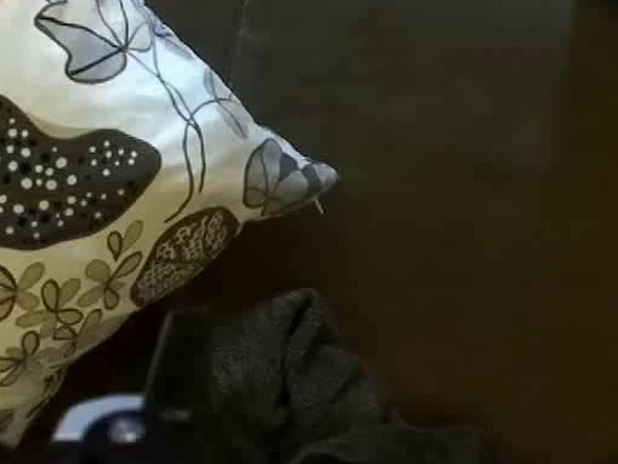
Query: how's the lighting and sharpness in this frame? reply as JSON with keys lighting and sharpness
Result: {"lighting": "dim", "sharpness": "soft"}
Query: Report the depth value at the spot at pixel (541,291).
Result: I'd estimate 79.1 centimeters.
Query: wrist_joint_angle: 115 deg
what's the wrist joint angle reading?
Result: 115 deg
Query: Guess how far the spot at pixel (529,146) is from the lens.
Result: That's 78.7 centimeters.
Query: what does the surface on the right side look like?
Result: dark brown, mostly plain
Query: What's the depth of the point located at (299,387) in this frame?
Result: That's 75.3 centimeters.
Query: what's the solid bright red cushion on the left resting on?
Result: It's not solid red, it's whitish with a grey and brown leaf print.
